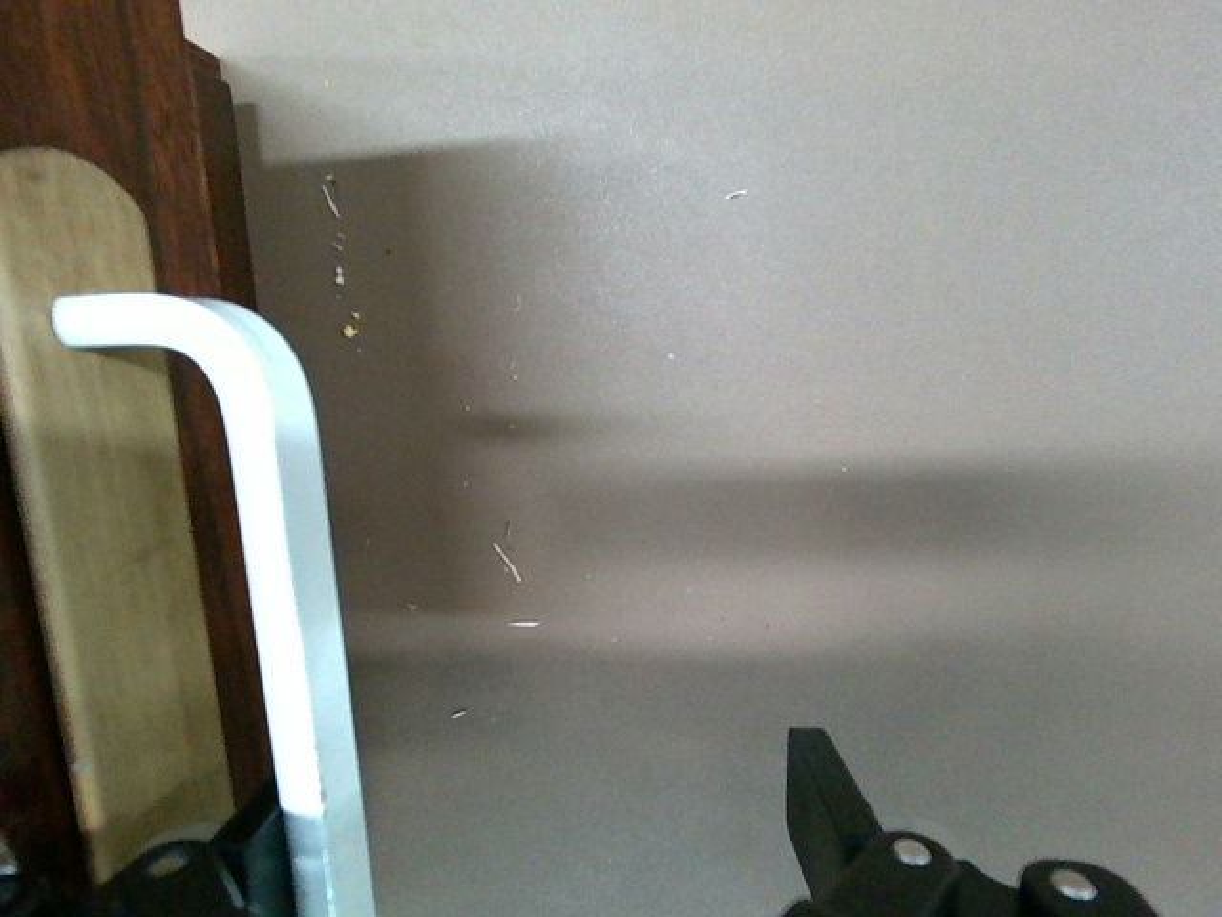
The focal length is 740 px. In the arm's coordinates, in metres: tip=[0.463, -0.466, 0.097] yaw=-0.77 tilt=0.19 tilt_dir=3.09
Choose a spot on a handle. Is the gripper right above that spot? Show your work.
Handle: at (289, 575)
Where the gripper would land: (629, 577)
Gap right in the picture: about -0.030 m
Gap up in the picture: about 0.057 m
Picture right, in the arm's axes = (cos(yaw), sin(yaw)) = (cos(-0.77), sin(-0.77)) = (0.718, -0.696)
Picture up, in the arm's axes = (-sin(yaw), cos(yaw)) = (0.696, 0.718)
Move = gap right * picture right + gap up * picture up = -0.030 * (0.718, -0.696) + 0.057 * (0.696, 0.718) = (0.018, 0.062) m
Goal = tip + move = (0.463, -0.466) + (0.018, 0.062) = (0.481, -0.404) m
Length of the move = sqrt(0.018^2 + 0.062^2) = 0.065 m
Lined up (within 0.02 m)? 0.065 >= 0.02, so no
